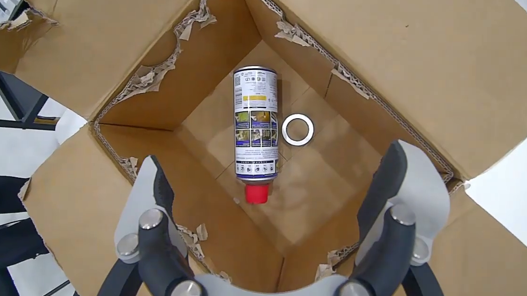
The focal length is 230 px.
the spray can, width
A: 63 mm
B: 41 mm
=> A
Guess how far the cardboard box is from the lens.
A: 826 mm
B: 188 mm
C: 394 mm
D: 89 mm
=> B
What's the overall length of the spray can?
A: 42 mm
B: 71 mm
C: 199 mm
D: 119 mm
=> C
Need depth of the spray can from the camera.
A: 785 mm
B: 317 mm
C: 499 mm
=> B
